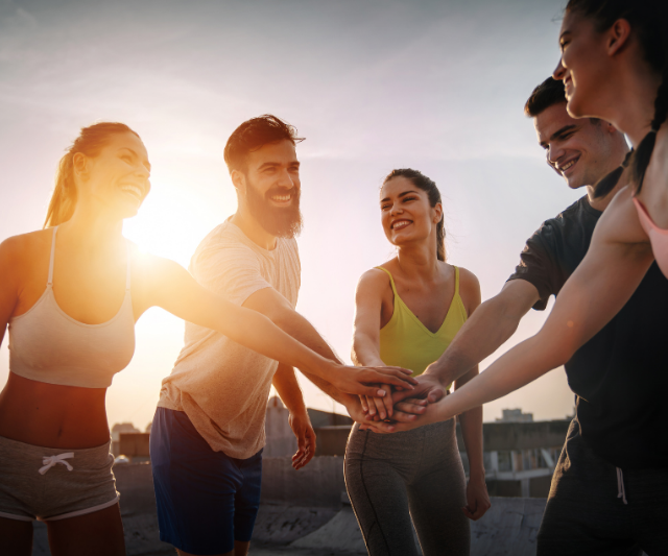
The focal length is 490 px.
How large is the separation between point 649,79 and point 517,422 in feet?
40.8

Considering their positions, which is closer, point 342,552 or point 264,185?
point 264,185

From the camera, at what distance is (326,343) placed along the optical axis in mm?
2785

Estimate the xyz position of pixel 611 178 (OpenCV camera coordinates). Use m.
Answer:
(1.14, -0.41, 2.00)

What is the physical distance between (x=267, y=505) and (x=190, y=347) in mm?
7500

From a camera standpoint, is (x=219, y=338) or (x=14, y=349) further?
(x=219, y=338)

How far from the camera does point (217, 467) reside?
2.55 meters

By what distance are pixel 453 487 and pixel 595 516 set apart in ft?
2.55

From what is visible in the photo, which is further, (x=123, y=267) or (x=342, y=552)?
(x=342, y=552)

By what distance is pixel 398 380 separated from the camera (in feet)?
8.52

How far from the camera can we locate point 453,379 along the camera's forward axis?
272 centimetres

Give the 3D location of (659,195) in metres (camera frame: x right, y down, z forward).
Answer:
(0.87, -0.22, 1.31)

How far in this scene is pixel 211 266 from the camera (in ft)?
9.27

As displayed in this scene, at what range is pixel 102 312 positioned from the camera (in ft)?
7.18

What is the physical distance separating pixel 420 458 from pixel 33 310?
2.01 m

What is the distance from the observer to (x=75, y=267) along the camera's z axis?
219 centimetres

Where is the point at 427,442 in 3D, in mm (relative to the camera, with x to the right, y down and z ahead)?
(512, 903, 2670)

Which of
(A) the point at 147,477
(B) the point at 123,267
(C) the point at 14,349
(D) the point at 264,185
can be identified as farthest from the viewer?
(A) the point at 147,477

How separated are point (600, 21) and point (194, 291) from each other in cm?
205

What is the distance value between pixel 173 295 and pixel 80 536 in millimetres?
1113

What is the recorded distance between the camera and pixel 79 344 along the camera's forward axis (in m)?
2.05

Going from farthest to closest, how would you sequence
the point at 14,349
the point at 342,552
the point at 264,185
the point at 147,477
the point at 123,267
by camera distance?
the point at 147,477, the point at 342,552, the point at 264,185, the point at 123,267, the point at 14,349

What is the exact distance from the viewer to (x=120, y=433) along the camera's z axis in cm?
1778
